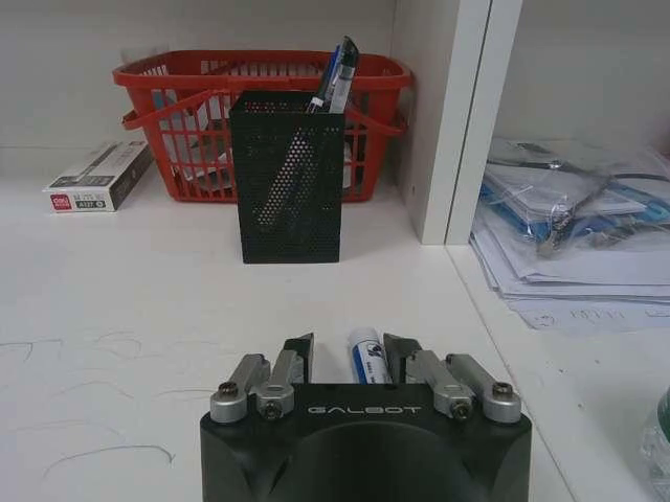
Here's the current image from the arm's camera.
what depth is the point at (207, 228) at
I need it in cm.
Answer:
It's roughly 34.4 cm from the lens.
How far is the point at (144, 180) to the point at (119, 219)? I need it in cm.
Answer:
My estimate is 8.7 cm.
Check whether the distance from the camera to the point at (233, 304) exceeds 44 cm. (yes/no)
Answer:
No.
Looking from the camera, how much further away is the point at (144, 180) than the point at (83, 273)? I need it in cm.
Answer:
I'd say 14.1 cm.
